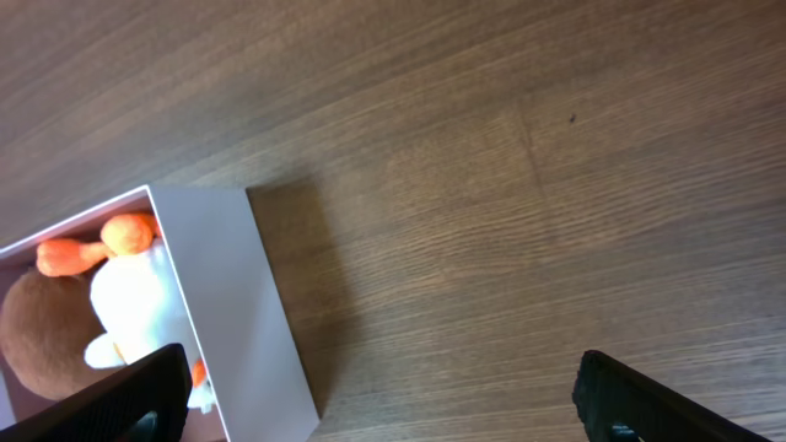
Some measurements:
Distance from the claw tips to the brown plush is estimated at 0.289 m.
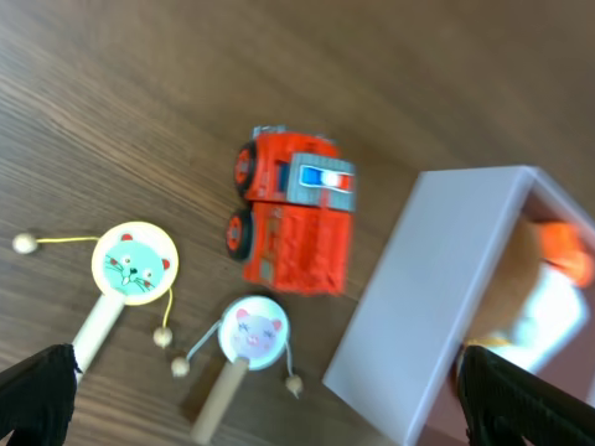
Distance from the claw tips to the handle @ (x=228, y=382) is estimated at 0.185 m.
